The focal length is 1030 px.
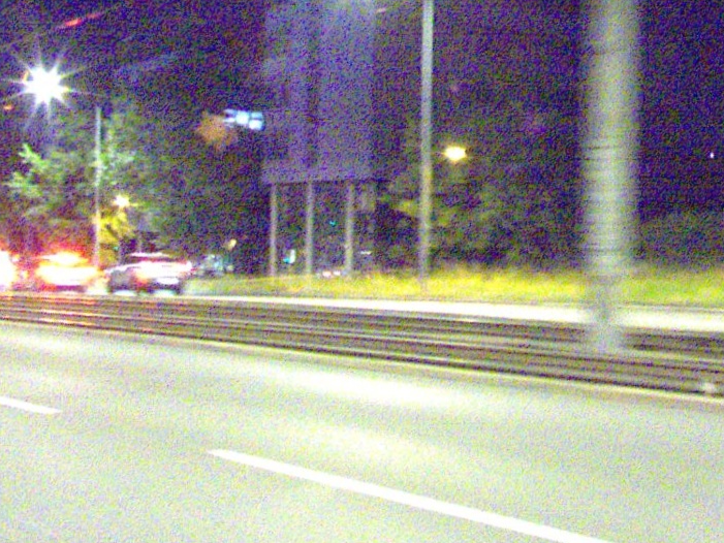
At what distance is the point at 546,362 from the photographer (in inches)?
492

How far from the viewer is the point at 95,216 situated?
6353 cm

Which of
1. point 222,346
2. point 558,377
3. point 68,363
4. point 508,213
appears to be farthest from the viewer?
point 508,213

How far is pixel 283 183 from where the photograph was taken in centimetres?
6965

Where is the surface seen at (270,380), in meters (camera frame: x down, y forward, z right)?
(1.07, 10.87, -0.88)

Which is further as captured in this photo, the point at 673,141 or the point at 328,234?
the point at 673,141

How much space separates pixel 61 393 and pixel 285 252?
61.1 metres

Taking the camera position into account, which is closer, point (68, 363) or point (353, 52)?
point (68, 363)

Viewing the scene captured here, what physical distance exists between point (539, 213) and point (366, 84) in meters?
20.6

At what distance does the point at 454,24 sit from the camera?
210 ft

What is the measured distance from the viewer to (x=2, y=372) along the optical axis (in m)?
12.7

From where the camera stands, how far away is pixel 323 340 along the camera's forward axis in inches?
633

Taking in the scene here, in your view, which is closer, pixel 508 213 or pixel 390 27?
pixel 508 213

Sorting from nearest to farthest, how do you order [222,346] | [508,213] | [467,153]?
1. [222,346]
2. [508,213]
3. [467,153]

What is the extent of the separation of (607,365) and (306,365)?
344 centimetres

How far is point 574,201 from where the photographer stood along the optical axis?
1925 inches

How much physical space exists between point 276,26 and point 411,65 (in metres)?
13.0

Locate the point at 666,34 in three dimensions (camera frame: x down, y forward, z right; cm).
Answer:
(-1699, 7301, 2241)

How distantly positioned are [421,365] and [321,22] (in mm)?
55833

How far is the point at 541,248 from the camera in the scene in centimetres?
4676

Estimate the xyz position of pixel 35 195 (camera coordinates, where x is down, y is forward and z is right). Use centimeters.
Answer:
(-457, 6643, -1917)

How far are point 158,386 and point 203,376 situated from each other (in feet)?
2.59

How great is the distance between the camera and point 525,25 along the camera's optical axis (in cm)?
6616
